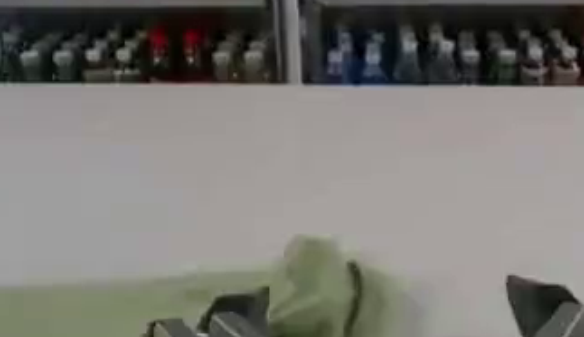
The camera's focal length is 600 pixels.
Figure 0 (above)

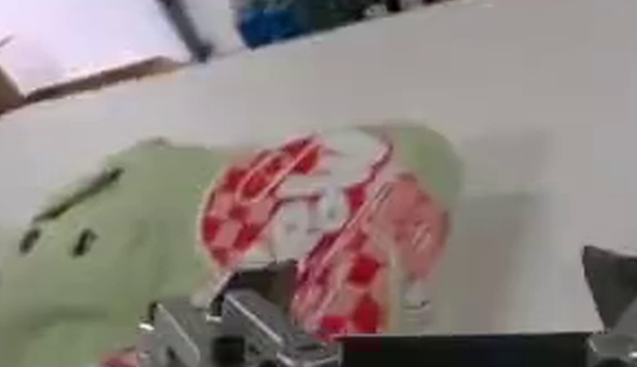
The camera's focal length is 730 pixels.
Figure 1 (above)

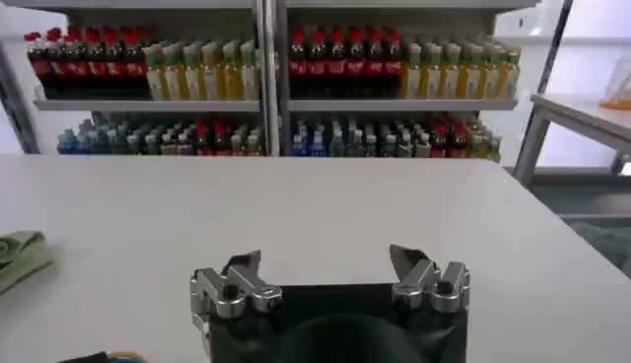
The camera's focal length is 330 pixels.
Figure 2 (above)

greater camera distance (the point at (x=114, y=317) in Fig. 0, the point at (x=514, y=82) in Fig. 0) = point at (x=514, y=82) in Fig. 0
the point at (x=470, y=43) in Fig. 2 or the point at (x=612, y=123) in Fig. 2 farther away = point at (x=470, y=43) in Fig. 2
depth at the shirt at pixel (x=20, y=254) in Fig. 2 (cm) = 35.4
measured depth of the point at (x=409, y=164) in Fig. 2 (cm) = 58.7
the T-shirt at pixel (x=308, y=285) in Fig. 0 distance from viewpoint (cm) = 34.4
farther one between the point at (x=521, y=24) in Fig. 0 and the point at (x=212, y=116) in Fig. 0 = point at (x=521, y=24) in Fig. 0
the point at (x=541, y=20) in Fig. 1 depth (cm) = 42.7
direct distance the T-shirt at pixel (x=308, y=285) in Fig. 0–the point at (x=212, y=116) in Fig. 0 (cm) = 26.0
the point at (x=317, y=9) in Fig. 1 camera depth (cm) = 139.9
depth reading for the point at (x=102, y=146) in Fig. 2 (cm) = 133.6
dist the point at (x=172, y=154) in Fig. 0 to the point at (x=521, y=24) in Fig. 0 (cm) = 117.6
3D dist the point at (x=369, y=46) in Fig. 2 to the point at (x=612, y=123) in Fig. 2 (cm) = 76.9
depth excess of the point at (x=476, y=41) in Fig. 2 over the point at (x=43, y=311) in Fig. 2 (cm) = 98.4
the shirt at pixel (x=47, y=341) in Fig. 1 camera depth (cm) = 37.3
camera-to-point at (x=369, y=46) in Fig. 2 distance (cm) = 120.4
